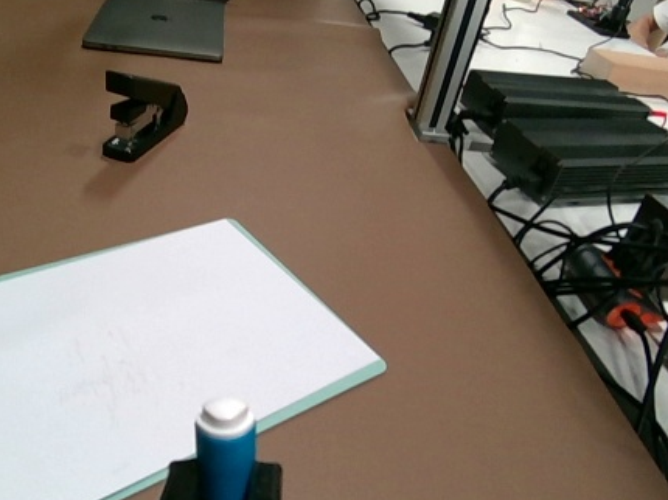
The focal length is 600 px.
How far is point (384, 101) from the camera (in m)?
0.885
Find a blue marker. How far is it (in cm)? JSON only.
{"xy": [224, 424], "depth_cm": 14.3}
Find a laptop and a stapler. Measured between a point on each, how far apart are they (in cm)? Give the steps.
Laptop: pixel (134, 24), depth ≈ 97.1 cm
Stapler: pixel (156, 109), depth ≈ 66.6 cm
Gap across the image ≈ 24.6 cm
Depth gap = 97.1 - 66.6 = 30.5 cm
Straight-line distance = √(gap across the image² + depth gap²) = √(24.6² + 30.5²) = 39.2 cm
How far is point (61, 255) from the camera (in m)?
0.498
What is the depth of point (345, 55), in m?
1.037
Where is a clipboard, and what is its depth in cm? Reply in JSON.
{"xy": [75, 367], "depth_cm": 40.3}
